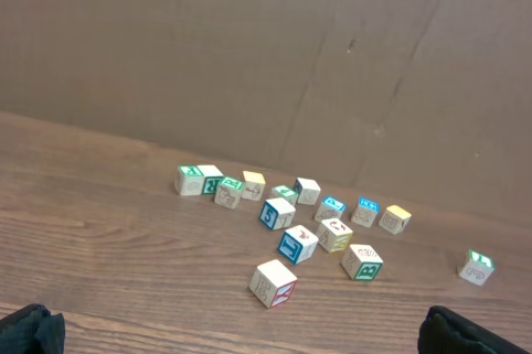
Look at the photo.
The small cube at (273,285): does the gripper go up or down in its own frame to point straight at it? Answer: down
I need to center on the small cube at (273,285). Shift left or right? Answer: right
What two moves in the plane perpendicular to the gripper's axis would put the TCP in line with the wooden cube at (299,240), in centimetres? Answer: right 8.1 centimetres / down 15.0 centimetres
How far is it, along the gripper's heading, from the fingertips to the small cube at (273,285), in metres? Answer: 0.195 metres
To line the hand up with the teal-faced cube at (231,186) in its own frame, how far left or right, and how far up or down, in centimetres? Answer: right 0.4 centimetres / down 12.4 centimetres
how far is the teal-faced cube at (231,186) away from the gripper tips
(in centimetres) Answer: 38.7 centimetres
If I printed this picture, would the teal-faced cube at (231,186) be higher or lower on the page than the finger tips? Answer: higher
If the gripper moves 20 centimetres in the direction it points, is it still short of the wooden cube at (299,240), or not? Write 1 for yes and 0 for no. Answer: 1
